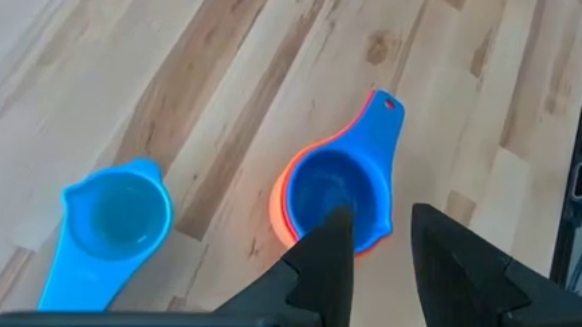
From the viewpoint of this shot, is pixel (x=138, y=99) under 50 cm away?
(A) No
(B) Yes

(B) Yes

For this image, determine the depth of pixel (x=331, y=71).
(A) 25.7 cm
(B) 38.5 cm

(B) 38.5 cm

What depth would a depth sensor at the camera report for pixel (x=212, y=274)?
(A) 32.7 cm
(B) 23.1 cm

(A) 32.7 cm

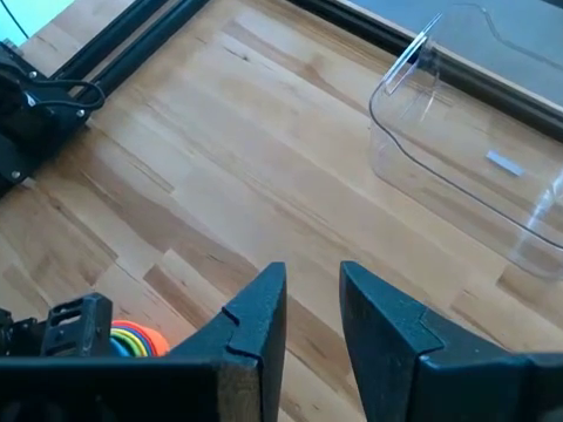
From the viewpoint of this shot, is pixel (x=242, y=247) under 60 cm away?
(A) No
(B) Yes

(B) Yes

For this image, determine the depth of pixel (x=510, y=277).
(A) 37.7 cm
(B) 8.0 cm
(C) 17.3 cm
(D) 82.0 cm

(A) 37.7 cm

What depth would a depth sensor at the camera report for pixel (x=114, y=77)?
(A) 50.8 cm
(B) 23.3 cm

(A) 50.8 cm

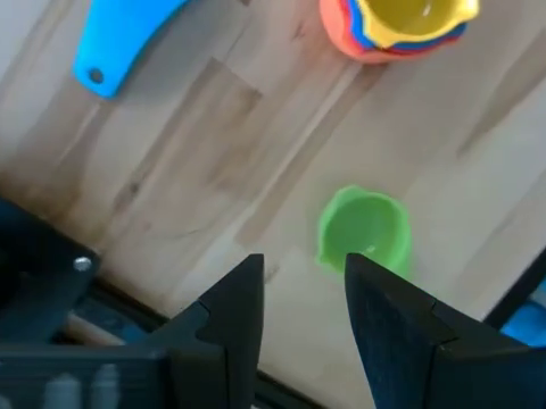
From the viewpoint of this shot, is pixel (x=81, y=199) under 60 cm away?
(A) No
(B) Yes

(B) Yes

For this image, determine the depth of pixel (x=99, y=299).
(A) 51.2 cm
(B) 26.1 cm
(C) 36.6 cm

(B) 26.1 cm

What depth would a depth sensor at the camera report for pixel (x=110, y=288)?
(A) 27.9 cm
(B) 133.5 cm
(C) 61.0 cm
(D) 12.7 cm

(A) 27.9 cm

